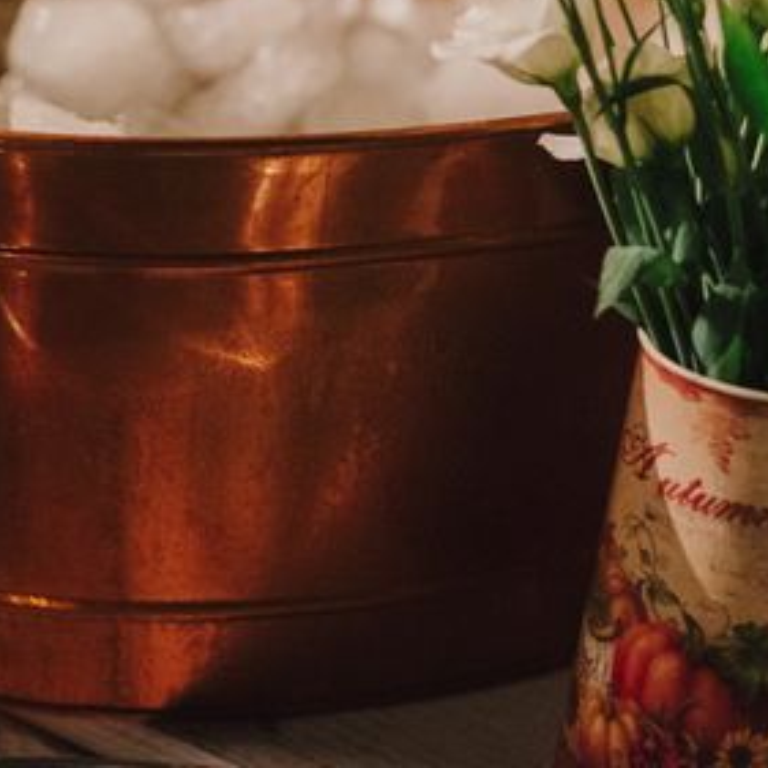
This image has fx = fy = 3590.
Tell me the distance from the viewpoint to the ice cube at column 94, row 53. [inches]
~57.3 inches
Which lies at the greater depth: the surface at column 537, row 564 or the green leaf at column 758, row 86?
the surface at column 537, row 564
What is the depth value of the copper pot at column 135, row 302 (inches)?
~49.0 inches
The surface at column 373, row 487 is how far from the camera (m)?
~1.292 metres
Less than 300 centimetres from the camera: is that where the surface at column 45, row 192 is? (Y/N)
Y
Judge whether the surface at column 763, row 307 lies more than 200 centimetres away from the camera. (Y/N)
N
